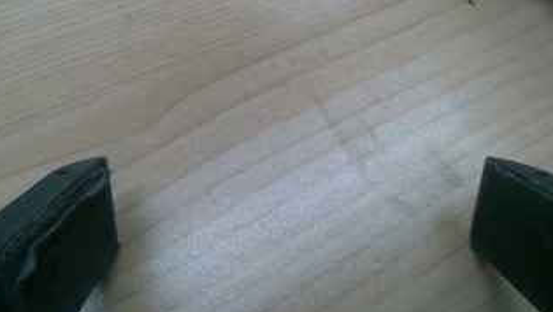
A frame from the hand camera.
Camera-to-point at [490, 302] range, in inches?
The depth is 3.7 inches.
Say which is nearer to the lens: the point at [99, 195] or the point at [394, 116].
The point at [99, 195] is closer to the camera.
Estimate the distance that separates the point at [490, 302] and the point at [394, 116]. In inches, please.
roughly 2.1 inches
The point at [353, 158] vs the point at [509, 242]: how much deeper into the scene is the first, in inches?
It's 1.2 inches deeper.
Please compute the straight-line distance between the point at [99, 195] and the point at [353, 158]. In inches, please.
Looks like 2.6 inches.
